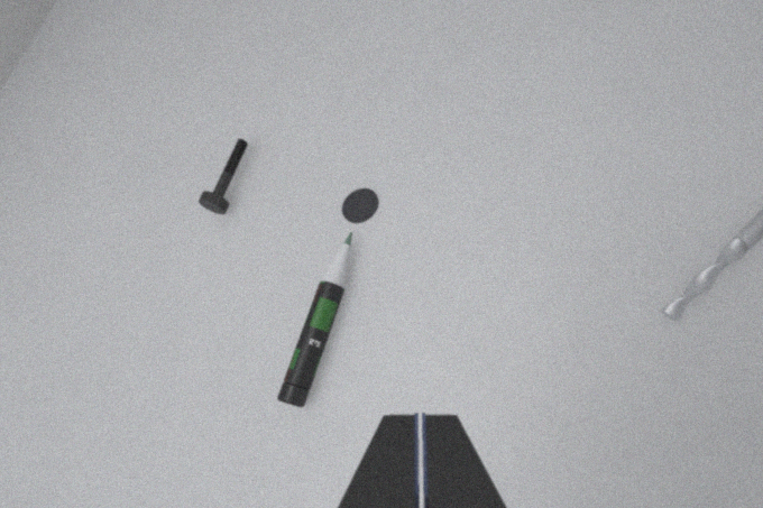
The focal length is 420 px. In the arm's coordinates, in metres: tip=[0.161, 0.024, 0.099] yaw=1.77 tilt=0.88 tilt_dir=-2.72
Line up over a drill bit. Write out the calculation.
Drill bit: at (738, 246)
Going straight down, the gripper lands at: (483, 445)
Offset right in the picture ≈ 0.119 m
Offset up in the picture ≈ 0.081 m
Picture right, in the arm's axes = (cos(yaw), sin(yaw)) = (cos(1.77), sin(1.77)) = (-0.198, 0.980)
Picture up, in the arm's axes = (-sin(yaw), cos(yaw)) = (-0.980, -0.198)
Move = offset right · picture right + offset up · picture up = 0.119 · (-0.198, 0.980) + 0.081 · (-0.980, -0.198) = (-0.103, 0.101) m
Goal = tip + move = (0.161, 0.024) + (-0.103, 0.101) = (0.058, 0.125) m
Distance to move = √((-0.103)² + 0.101²) = 0.144 m
Lined up before moving (within 0.02 m)? 0.144 ≥ 0.02, so no
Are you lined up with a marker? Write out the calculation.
Marker: at (315, 332)
Going straight down, the gripper lands at: (483, 445)
Offset right in the picture ≈ -0.085 m
Offset up in the picture ≈ 0.059 m
Picture right, in the arm's axes = (cos(yaw), sin(yaw)) = (cos(1.77), sin(1.77)) = (-0.198, 0.980)
Picture up, in the arm's axes = (-sin(yaw), cos(yaw)) = (-0.980, -0.198)
Move = offset right · picture right + offset up · picture up = -0.085 · (-0.198, 0.980) + 0.059 · (-0.980, -0.198) = (-0.041, -0.095) m
Goal = tip + move = (0.161, 0.024) + (-0.041, -0.095) = (0.120, -0.071) m
Distance to move = √((-0.041)² + (-0.095)²) = 0.103 m
Lined up (within 0.02 m)? 0.103 ≥ 0.02, so no
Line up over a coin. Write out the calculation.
Coin: at (360, 205)
Going straight down, the gripper lands at: (483, 445)
Offset right in the picture ≈ -0.067 m
Offset up in the picture ≈ 0.145 m
Picture right, in the arm's axes = (cos(yaw), sin(yaw)) = (cos(1.77), sin(1.77)) = (-0.198, 0.980)
Picture up, in the arm's axes = (-sin(yaw), cos(yaw)) = (-0.980, -0.198)
Move = offset right · picture right + offset up · picture up = -0.067 · (-0.198, 0.980) + 0.145 · (-0.980, -0.198) = (-0.129, -0.094) m
Goal = tip + move = (0.161, 0.024) + (-0.129, -0.094) = (0.032, -0.070) m
Distance to move = √((-0.129)² + (-0.094)²) = 0.160 m
Lined up before moving (within 0.02 m)? 0.160 ≥ 0.02, so no
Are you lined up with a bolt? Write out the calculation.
Bolt: at (224, 182)
Going straight down, the gripper lands at: (483, 445)
Offset right in the picture ≈ -0.169 m
Offset up in the picture ≈ 0.182 m
Picture right, in the arm's axes = (cos(yaw), sin(yaw)) = (cos(1.77), sin(1.77)) = (-0.198, 0.980)
Picture up, in the arm's axes = (-sin(yaw), cos(yaw)) = (-0.980, -0.198)
Move = offset right · picture right + offset up · picture up = -0.169 · (-0.198, 0.980) + 0.182 · (-0.980, -0.198) = (-0.145, -0.202) m
Goal = tip + move = (0.161, 0.024) + (-0.145, -0.202) = (0.016, -0.178) m
Distance to move = √((-0.145)² + (-0.202)²) = 0.249 m
Lined up (within 0.02 m)? 0.249 ≥ 0.02, so no
